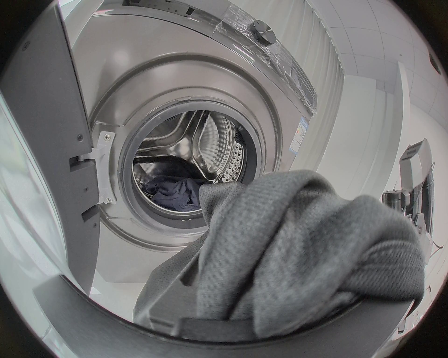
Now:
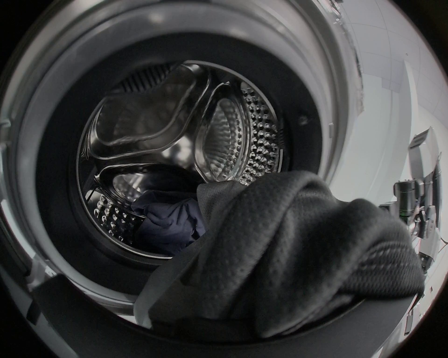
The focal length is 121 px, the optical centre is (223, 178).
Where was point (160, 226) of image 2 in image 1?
[167, 195]
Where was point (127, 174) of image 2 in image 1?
[143, 163]
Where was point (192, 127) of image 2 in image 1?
[191, 130]
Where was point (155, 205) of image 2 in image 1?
[163, 183]
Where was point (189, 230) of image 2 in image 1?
[186, 198]
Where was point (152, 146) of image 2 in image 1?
[162, 144]
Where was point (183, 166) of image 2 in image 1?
[184, 158]
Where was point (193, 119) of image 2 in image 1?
[191, 124]
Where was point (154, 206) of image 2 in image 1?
[163, 183]
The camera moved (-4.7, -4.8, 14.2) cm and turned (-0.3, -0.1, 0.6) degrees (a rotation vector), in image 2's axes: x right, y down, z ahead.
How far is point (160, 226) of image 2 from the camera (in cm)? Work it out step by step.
Same point in image 1: (167, 195)
Lens distortion: too large to triangulate
Depth by eye ≈ 23.4 cm
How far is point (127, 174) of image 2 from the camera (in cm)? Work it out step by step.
Same point in image 1: (143, 163)
Lens distortion: too large to triangulate
Depth by eye ≈ 28.6 cm
